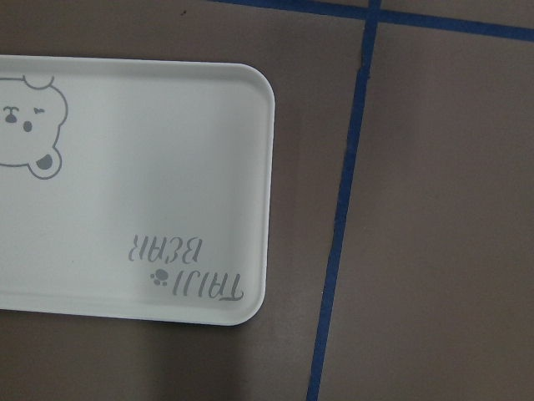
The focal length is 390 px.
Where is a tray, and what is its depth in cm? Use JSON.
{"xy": [150, 184], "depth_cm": 34.0}
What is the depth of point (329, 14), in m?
0.324
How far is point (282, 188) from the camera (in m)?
0.336
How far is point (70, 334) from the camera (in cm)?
35.4
